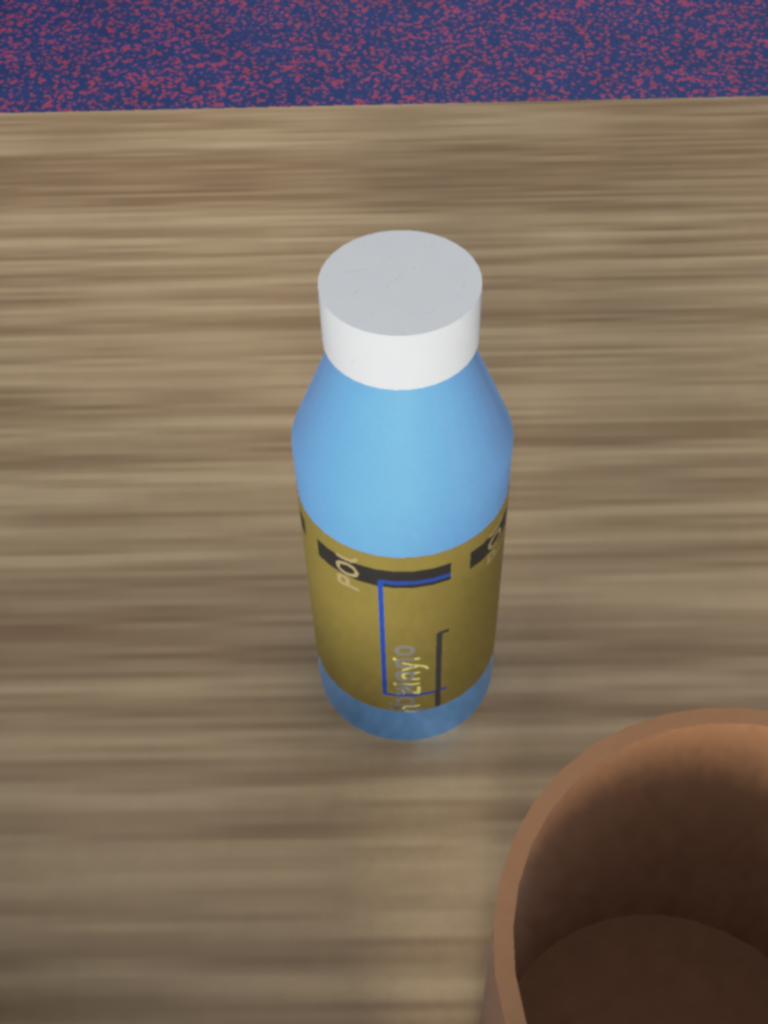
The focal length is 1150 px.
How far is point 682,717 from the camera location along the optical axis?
195 millimetres

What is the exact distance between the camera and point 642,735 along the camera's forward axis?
0.193 meters

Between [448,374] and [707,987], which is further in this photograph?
[707,987]

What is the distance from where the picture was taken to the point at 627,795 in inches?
8.24

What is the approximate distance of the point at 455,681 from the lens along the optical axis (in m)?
0.280

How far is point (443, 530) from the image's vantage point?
231 mm

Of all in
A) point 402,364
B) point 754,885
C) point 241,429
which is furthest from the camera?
point 241,429

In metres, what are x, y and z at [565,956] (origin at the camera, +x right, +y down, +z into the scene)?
(0.040, 0.099, 0.256)

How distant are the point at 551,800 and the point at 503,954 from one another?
2.6cm

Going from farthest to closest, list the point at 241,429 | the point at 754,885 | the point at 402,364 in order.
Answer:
the point at 241,429 → the point at 754,885 → the point at 402,364

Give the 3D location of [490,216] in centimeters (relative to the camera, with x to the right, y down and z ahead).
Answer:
(4.0, -11.2, 43.6)

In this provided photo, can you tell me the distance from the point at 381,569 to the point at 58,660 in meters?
0.119

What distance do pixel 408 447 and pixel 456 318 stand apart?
28 millimetres

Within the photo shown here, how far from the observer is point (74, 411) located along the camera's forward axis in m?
0.374

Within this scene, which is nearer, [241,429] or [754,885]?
[754,885]

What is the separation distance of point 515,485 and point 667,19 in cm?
170.7

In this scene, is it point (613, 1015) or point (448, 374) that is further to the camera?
point (613, 1015)

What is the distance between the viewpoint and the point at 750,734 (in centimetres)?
19.6

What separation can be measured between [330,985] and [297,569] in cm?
11.7

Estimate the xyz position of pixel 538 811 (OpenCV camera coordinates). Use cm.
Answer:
(2.5, 4.8, 18.5)

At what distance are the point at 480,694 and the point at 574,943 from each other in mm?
66

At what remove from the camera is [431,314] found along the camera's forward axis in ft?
0.668

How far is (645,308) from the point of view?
15.76 inches
